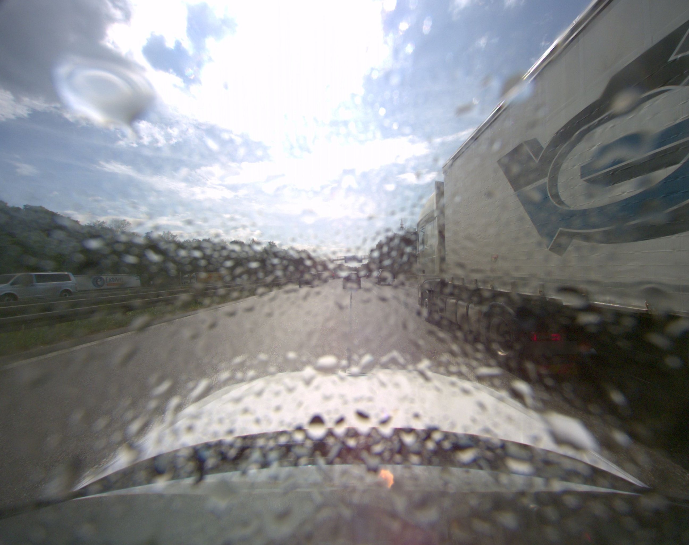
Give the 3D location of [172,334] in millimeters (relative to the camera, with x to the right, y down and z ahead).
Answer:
(-4554, 1601, 6629)

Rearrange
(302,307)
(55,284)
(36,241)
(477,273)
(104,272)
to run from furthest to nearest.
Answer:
1. (104,272)
2. (36,241)
3. (55,284)
4. (302,307)
5. (477,273)

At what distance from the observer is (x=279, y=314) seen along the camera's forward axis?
369 inches

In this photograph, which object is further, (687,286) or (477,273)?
(477,273)

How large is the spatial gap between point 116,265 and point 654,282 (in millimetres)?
78601

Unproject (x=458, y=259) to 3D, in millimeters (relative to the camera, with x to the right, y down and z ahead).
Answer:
(2286, -230, 5401)

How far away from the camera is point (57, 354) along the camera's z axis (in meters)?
5.03

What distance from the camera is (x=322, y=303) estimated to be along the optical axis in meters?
12.6

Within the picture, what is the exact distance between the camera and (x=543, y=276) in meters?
3.08

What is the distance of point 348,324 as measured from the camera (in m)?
7.51

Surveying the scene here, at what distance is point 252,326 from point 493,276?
245 inches

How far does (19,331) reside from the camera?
5909mm

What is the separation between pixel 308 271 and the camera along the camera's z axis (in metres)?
27.0

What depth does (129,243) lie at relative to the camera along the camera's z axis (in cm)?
7331

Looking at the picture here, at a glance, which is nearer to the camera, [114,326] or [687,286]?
[687,286]

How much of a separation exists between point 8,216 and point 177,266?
3259cm

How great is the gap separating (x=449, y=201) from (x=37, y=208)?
291 feet

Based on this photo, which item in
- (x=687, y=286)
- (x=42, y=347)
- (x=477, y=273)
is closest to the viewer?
(x=687, y=286)

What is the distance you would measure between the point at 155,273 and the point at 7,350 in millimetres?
53678

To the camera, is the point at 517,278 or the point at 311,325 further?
the point at 311,325

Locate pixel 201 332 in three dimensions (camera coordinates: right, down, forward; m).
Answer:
(-3.85, 1.58, 6.69)

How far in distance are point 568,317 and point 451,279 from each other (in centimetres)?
276

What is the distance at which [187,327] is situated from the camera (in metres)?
7.39
